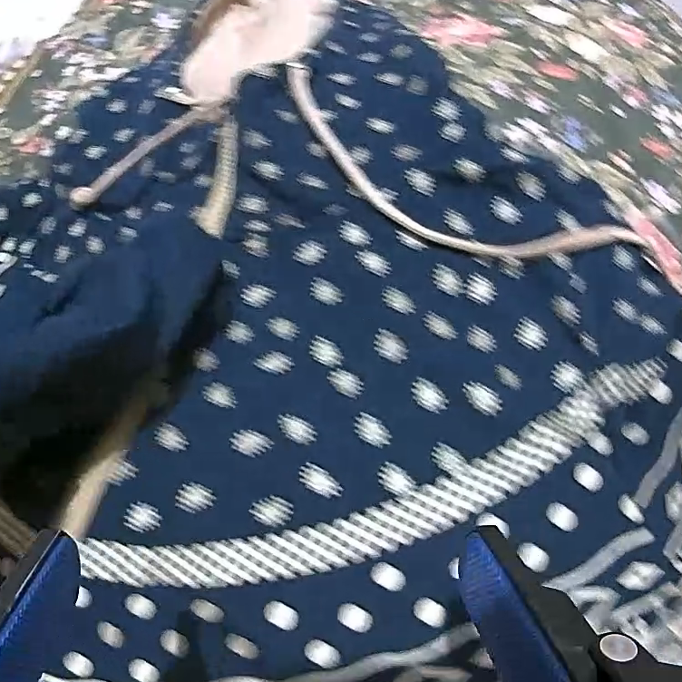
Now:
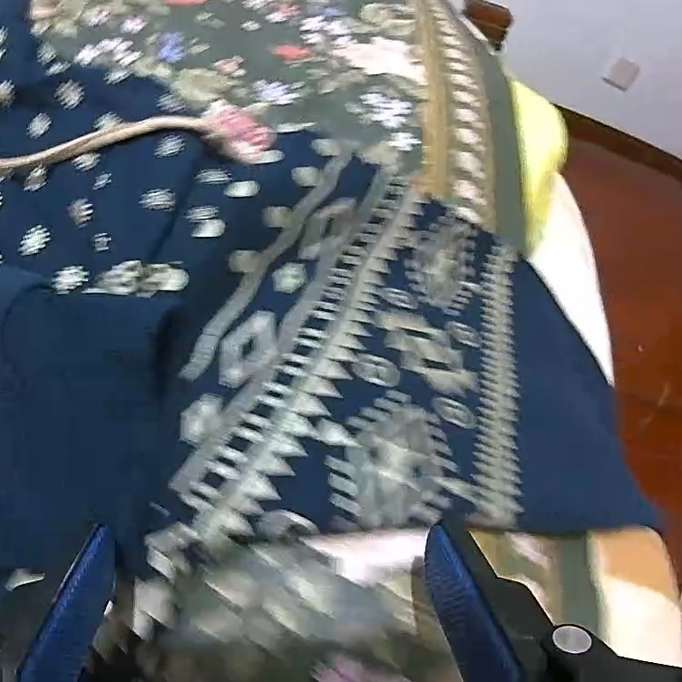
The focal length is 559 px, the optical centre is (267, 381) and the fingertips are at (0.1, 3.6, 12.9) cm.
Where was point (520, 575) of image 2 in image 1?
out of view
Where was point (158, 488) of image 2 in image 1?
[657, 553]
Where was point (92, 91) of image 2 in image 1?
[551, 187]
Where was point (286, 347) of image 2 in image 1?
out of view
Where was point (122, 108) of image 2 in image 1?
[576, 209]
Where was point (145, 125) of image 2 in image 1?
[604, 234]
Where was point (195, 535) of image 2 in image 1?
[677, 591]
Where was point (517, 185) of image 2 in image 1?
out of view
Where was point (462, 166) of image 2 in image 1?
out of view
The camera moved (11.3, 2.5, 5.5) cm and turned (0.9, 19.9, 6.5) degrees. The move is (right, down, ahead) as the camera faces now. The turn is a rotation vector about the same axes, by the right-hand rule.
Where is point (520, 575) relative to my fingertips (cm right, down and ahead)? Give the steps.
In image 1: out of view, so can't triangulate
Depth by eye: about 14.6 cm
Right of the camera: about 7.5 cm
Down from the camera: about 5.7 cm
From the fingertips = (right, down, depth) - fingertips = (7.5, 5.7, 14.6) - (0.1, 3.6, 12.9) = (7.4, 2.1, 1.7) cm
Would closing now pinch that exact spot? no
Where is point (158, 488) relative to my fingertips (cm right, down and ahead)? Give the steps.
In image 1: (657, 553)
Lens distortion: too large to triangulate
Depth by eye: about 14.2 cm
Right of the camera: about -2.9 cm
Down from the camera: about 2.8 cm
From the fingertips = (right, down, depth) - fingertips = (-2.9, 2.8, 14.2) - (0.1, 3.6, 12.9) = (-3.0, -0.8, 1.3) cm
Would closing now pinch that exact spot? maybe
